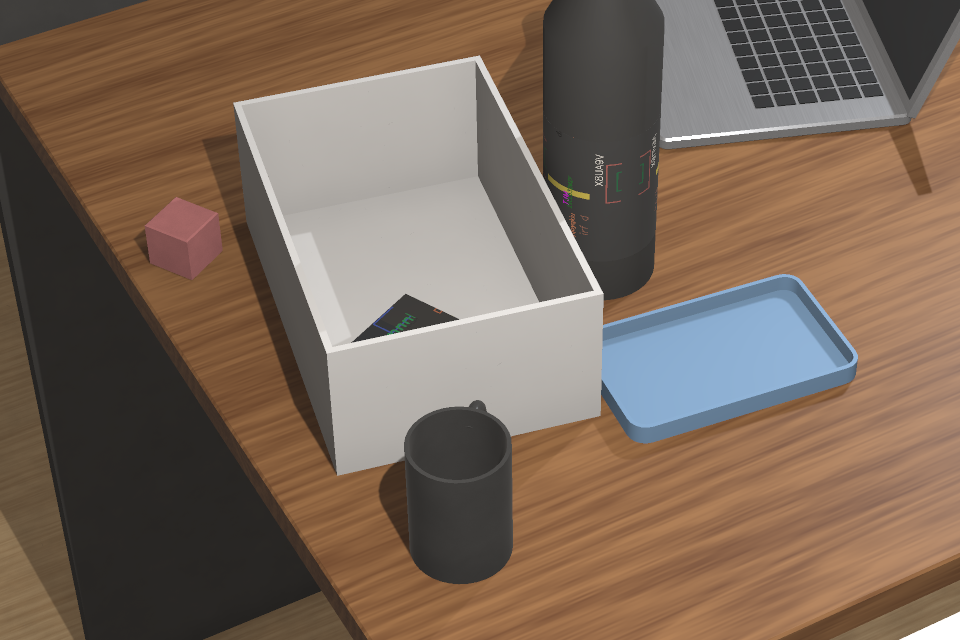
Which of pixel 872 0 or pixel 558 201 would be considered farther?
pixel 872 0

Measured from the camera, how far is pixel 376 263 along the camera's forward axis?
182.6 cm

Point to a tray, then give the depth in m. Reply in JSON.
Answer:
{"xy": [721, 358], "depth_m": 1.738}

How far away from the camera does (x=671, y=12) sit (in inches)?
81.10

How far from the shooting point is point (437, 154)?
1.88 meters

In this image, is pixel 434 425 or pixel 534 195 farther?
pixel 534 195

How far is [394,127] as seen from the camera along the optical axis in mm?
1847

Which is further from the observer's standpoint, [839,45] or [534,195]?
[839,45]

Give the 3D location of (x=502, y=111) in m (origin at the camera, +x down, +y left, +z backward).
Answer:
(-0.161, -0.017, -1.777)

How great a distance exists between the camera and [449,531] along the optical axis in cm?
154.5

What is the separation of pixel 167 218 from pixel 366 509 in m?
0.32

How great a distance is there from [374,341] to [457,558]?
0.16 m

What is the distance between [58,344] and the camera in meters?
2.31

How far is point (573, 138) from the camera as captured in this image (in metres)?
1.70

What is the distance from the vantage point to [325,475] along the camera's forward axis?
1.66m

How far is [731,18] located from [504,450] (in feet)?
2.10

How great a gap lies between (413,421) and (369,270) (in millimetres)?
211

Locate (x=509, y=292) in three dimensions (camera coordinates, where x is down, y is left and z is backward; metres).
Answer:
(-0.021, -0.023, -1.798)
